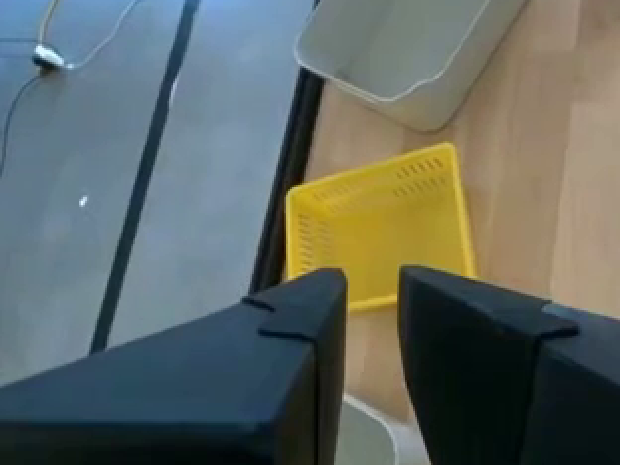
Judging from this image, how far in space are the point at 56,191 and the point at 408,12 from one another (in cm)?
172.0

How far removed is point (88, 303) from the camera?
72.06 inches

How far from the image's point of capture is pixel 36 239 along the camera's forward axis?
2.04 m

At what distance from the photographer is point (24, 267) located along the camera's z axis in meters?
2.03

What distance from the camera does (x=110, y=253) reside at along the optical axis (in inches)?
72.53

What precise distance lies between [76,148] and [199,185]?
1.935 feet

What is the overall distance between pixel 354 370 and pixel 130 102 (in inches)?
66.04

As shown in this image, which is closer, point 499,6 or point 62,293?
point 499,6

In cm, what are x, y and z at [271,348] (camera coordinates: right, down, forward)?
(-0.4, 1.1, 6.4)

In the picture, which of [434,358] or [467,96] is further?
[467,96]

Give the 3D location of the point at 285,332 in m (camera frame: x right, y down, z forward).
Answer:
(-0.003, 0.011, 0.070)

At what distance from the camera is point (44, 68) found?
2.31 m

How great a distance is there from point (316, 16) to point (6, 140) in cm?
206.9

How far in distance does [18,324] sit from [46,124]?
2.312 ft

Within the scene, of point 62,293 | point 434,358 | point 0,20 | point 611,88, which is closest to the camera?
point 434,358

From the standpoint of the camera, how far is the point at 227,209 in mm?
1665

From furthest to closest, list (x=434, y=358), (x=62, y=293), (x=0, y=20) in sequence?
(x=0, y=20) > (x=62, y=293) > (x=434, y=358)

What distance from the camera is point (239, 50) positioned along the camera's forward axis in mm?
1817

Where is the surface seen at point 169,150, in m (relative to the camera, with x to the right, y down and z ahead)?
(-0.405, -0.240, 1.845)

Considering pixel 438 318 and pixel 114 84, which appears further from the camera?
pixel 114 84

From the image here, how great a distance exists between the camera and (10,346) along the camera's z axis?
1.94 m

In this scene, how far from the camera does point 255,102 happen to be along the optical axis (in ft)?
5.66

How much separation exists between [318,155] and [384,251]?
0.12 metres
